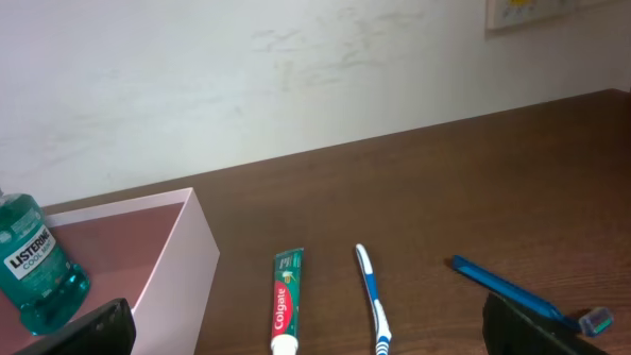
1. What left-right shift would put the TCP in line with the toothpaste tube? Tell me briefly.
Something like 1.2 centimeters to the left.
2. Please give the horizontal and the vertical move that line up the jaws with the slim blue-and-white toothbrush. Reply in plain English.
6.3 centimeters to the right and 13.6 centimeters down in the gripper's frame.
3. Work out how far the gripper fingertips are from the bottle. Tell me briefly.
About 33.9 centimeters.
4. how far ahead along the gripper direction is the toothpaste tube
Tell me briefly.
22.4 centimeters in the pointing direction.
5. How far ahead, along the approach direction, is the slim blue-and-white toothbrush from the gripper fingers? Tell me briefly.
Something like 12.1 centimeters.
